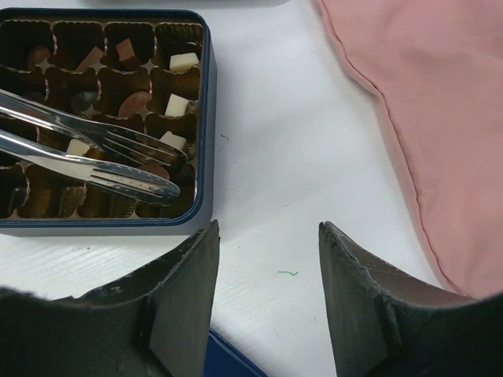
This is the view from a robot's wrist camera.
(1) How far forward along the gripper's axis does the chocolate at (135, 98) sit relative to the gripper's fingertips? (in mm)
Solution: 173 mm ahead.
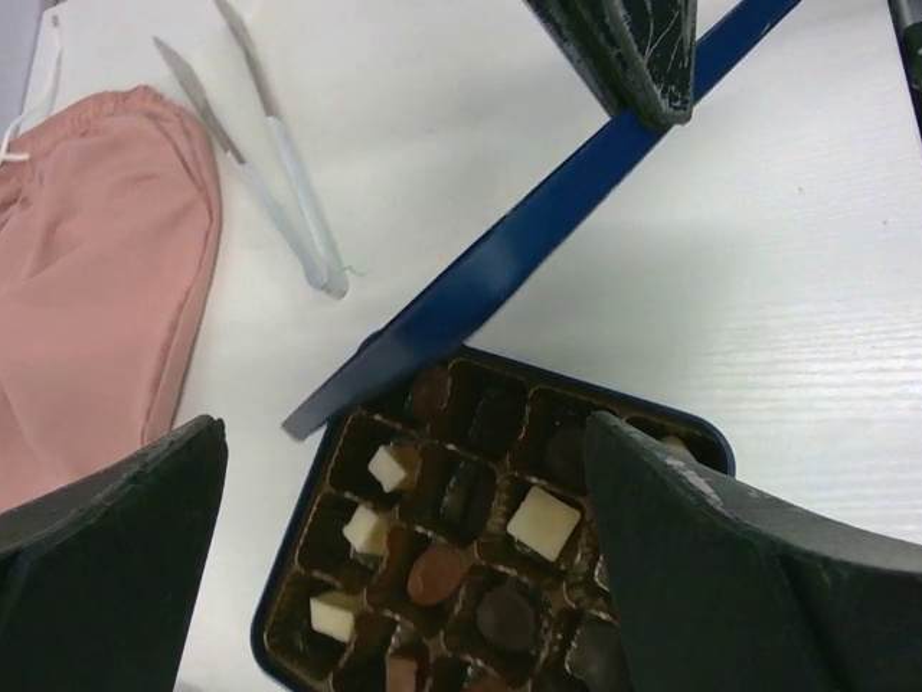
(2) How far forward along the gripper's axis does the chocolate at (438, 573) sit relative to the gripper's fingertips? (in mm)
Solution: 29 mm ahead.
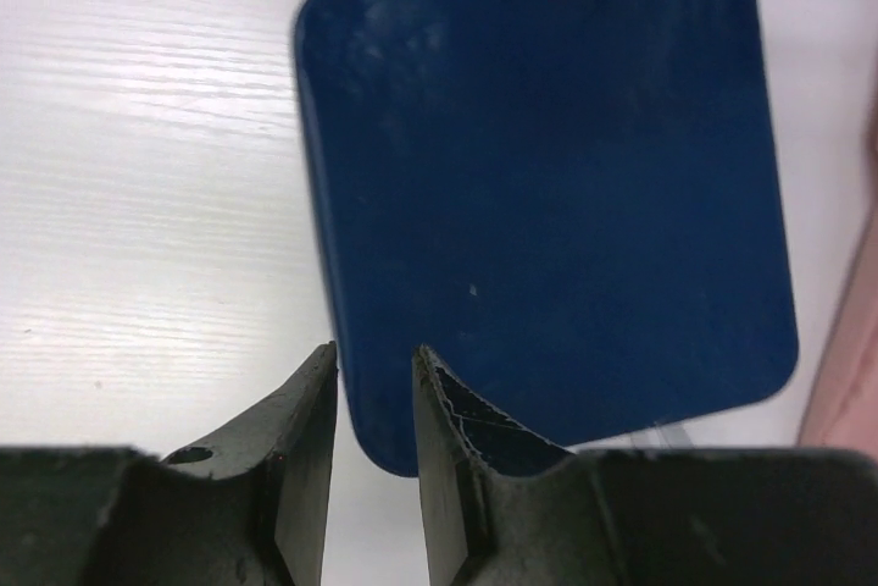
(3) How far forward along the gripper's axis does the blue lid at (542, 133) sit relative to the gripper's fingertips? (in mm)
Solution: 116 mm ahead.
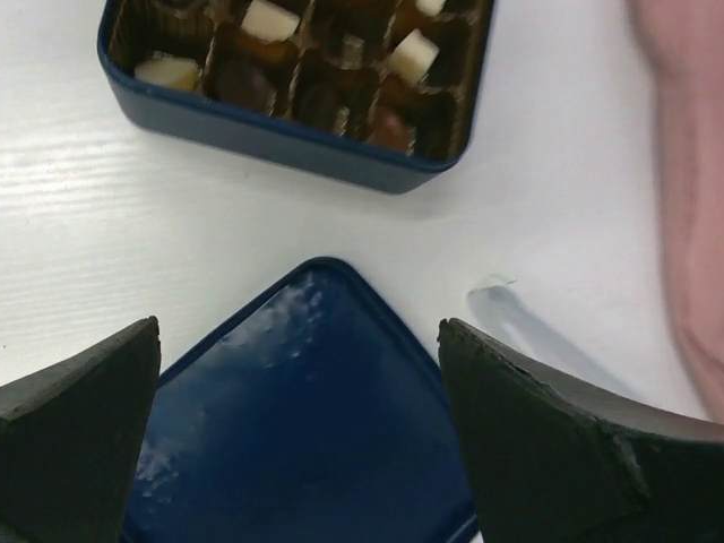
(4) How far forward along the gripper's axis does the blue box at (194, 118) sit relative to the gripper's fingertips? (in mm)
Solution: 125 mm ahead.
